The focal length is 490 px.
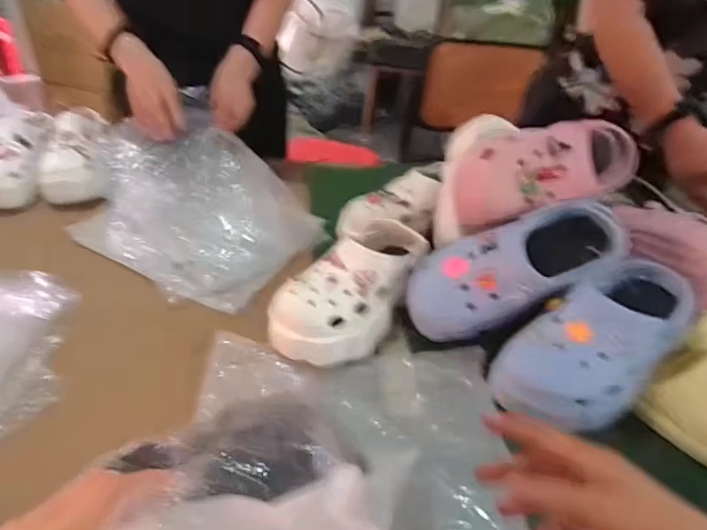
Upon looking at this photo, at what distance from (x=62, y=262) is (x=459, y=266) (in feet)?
2.361

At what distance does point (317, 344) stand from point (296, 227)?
33.9cm

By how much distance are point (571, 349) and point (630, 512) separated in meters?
0.277

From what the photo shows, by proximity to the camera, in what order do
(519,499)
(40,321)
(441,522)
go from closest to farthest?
(519,499) < (441,522) < (40,321)

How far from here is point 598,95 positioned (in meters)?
1.081

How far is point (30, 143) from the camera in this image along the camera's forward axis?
2.705ft

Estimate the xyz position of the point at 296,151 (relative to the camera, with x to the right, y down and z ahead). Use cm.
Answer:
(-18.5, -35.4, 152.6)

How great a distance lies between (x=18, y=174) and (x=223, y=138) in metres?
0.368

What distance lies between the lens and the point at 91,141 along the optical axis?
86.2 centimetres

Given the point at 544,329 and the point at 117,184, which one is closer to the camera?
the point at 544,329

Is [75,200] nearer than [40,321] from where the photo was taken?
No

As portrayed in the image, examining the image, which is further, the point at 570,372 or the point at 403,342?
the point at 403,342

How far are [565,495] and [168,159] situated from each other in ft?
2.427

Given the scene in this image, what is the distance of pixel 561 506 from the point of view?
0.311 meters

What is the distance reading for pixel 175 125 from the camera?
0.811 m

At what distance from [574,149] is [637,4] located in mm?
489

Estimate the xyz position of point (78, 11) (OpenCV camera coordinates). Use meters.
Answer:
(-0.529, -0.489, 0.884)

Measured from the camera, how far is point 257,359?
23.72 inches

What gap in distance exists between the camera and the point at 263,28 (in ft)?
3.178

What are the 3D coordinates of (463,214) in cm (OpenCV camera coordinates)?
(13.8, -6.5, 66.3)

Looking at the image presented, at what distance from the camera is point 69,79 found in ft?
6.972

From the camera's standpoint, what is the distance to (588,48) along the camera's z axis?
1074 mm

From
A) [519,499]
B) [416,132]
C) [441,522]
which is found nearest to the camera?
[519,499]
